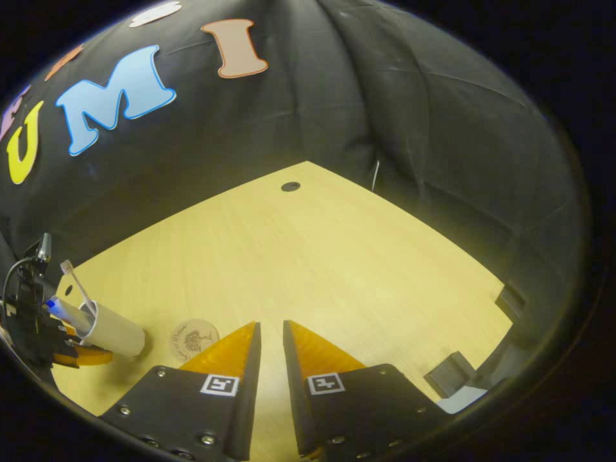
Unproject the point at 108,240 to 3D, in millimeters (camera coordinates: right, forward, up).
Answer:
(-691, 465, -32)

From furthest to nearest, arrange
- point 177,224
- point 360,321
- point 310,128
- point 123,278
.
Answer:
1. point 310,128
2. point 177,224
3. point 123,278
4. point 360,321

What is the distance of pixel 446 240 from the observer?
331 millimetres

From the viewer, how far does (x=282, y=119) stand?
0.55m

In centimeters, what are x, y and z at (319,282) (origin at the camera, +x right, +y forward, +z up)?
(1.9, 30.9, -9.0)

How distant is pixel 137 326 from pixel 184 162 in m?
0.50

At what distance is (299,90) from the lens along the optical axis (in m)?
0.49

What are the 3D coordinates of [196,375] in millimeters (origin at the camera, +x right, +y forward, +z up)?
(-44, 57, -71)

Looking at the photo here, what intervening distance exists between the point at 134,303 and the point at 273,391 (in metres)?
0.35

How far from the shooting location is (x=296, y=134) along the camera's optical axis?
0.60 meters

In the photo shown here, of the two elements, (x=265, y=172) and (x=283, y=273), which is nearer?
(x=283, y=273)

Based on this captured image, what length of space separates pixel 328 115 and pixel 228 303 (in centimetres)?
64.2

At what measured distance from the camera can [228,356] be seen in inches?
3.34

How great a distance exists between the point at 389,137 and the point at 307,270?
20.27 inches

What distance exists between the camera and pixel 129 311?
274 mm

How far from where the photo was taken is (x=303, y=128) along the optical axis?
588 mm

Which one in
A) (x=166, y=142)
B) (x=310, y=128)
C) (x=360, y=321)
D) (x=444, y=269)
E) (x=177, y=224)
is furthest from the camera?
(x=310, y=128)

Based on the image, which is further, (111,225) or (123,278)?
(111,225)

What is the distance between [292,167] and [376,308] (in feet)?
1.93

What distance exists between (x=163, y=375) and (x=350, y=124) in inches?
29.01

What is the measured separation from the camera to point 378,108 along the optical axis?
1.634 feet

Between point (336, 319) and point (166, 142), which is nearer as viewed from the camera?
point (336, 319)

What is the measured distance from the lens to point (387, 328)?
0.754 feet
